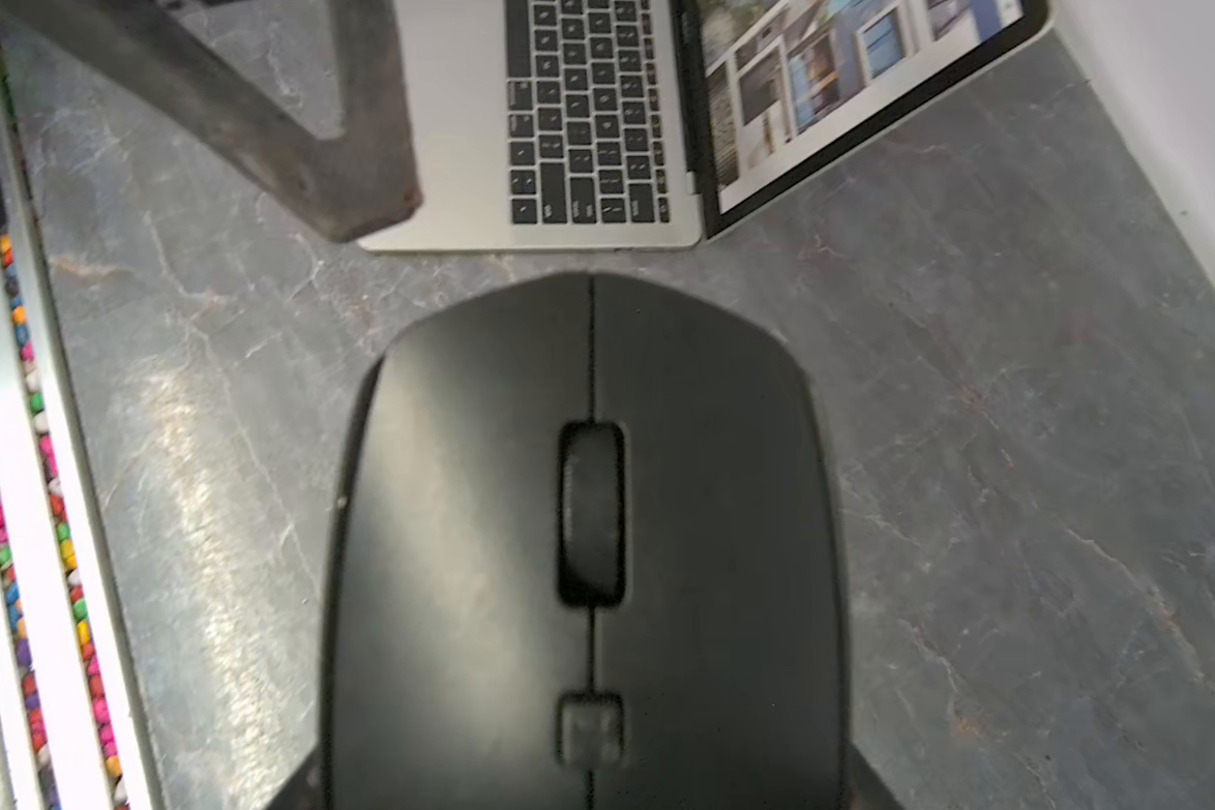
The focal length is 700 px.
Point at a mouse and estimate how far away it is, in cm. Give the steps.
Position in the image: (581, 750)
Endpoints: (323, 647), (846, 647)
Apparent size = 846 - 323 = 523 px
Real size ≈ 5.5 cm
Depth = focal length × real size / apparent size = 700 × 5.5 / 523 = 7.4 cm
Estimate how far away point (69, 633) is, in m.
0.361
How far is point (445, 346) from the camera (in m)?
0.079
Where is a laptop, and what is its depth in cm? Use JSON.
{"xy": [678, 18], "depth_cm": 48.1}
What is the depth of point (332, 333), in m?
0.409
